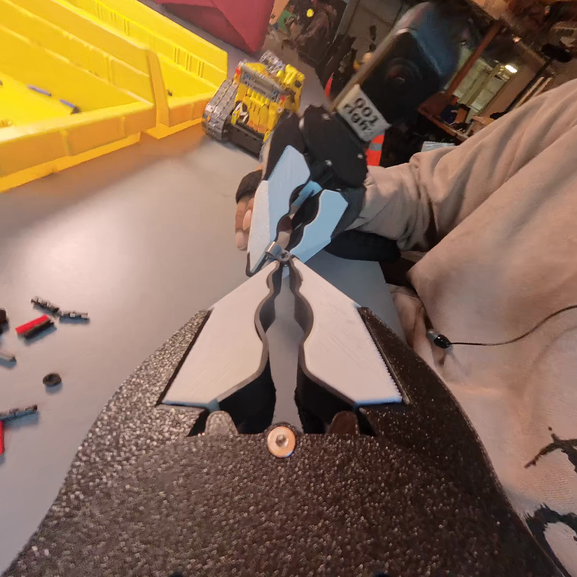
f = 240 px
The spot at pixel (193, 51) — depth? I need it in cm. Return JSON.
Answer:
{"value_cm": 43.5}
What's the camera depth reading for the spot at pixel (544, 208)? I need it in cm. Return JSON.
Answer:
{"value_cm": 21.4}
Check which of the spot at pixel (334, 400) and the spot at pixel (489, 80) is farther from the camera. Return JSON.
Answer:
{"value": "spot at pixel (489, 80)"}
